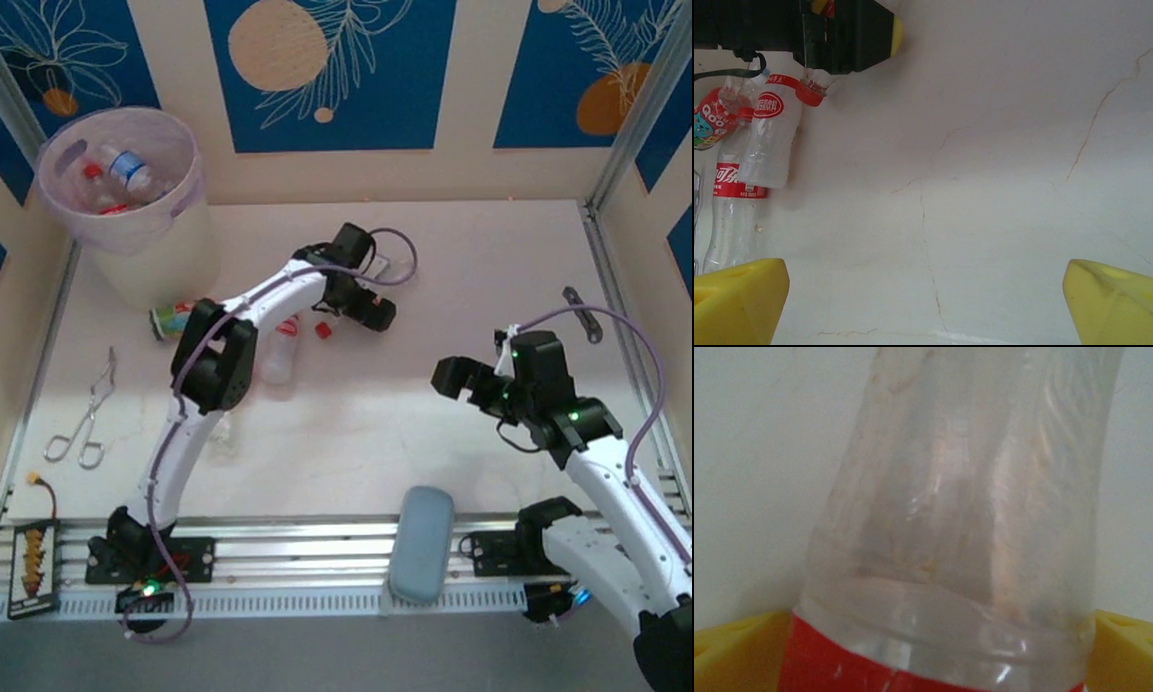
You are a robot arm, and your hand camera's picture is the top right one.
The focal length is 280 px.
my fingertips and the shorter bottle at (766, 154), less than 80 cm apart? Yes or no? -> yes
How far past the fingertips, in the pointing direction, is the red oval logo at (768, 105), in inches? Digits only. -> 11
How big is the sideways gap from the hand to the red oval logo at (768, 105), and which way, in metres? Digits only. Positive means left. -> 0.19
